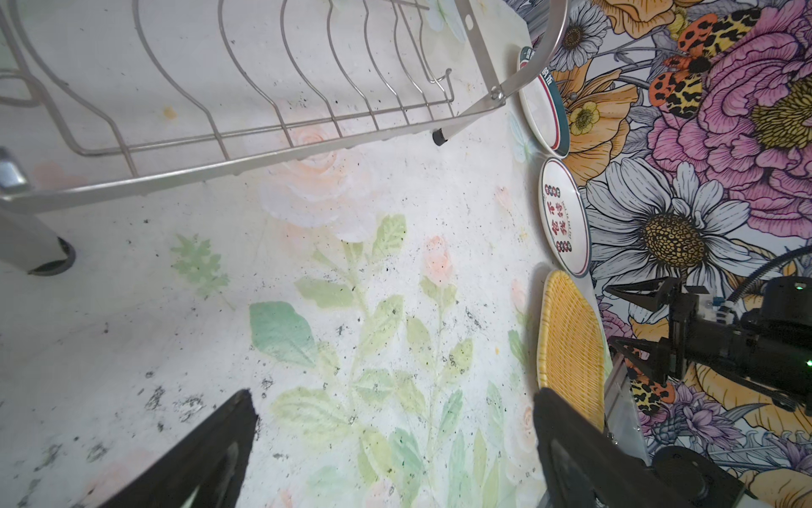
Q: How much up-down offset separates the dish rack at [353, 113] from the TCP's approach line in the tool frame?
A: 2.8 inches up.
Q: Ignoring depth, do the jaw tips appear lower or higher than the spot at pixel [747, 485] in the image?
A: Higher.
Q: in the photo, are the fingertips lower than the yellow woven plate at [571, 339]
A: Yes.
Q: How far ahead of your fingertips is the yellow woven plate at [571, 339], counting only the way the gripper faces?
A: 10.3 inches.
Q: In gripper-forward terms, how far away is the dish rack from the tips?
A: 8.3 inches.
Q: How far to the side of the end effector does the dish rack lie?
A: 1.5 inches to the left.
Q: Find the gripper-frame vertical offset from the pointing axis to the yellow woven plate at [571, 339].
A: 8.8 inches down.
